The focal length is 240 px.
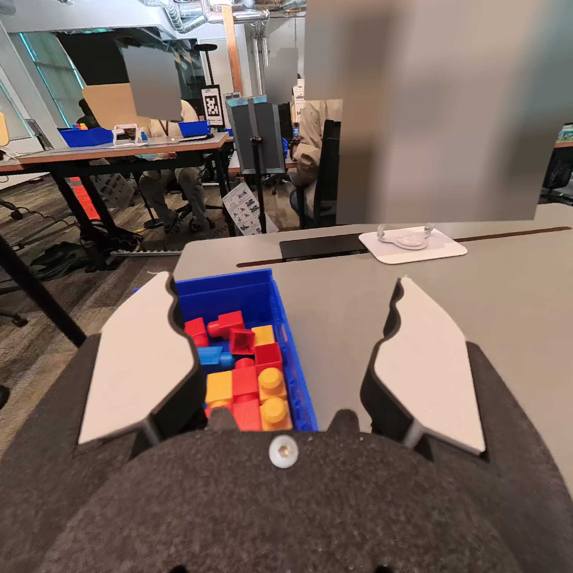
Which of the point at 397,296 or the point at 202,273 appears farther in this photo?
the point at 202,273

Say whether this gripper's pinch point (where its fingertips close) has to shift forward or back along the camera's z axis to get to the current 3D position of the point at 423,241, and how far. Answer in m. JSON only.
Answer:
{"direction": "forward", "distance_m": 0.478}

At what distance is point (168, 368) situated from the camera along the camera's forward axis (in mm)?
70

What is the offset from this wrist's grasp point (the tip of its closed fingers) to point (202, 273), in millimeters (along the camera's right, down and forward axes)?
(-200, -22, 432)

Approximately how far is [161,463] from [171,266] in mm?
2245

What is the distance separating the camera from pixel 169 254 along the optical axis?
7.197 ft

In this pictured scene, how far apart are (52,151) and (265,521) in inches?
95.84

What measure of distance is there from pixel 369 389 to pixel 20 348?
2.12 meters

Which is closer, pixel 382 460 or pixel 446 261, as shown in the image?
pixel 382 460

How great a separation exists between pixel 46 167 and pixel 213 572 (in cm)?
236.0

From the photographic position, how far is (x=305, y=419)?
219 mm

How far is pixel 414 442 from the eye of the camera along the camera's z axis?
0.198 ft

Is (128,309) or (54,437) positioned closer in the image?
(54,437)

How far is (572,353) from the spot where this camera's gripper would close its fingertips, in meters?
0.48

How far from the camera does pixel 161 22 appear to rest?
4850mm

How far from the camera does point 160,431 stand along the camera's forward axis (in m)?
0.06

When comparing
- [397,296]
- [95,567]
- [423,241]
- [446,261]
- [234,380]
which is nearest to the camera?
[95,567]

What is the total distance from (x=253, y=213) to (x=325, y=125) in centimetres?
89.0

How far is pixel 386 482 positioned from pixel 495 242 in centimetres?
78.7

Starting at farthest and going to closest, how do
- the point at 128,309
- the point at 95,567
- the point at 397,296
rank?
the point at 397,296
the point at 128,309
the point at 95,567

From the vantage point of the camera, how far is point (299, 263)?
0.59 metres

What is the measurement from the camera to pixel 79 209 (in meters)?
2.01

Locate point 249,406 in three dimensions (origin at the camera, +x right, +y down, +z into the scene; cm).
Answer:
(-4.4, 14.1, 28.3)

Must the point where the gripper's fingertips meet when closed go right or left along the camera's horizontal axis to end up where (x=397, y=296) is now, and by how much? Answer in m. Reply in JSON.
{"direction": "right", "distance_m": 0.053}

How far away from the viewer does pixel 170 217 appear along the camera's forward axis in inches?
100.87

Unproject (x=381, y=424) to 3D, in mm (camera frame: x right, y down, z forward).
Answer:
(28, 40, 70)

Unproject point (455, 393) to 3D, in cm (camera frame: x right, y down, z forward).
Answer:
(4.6, 2.9, 6.6)
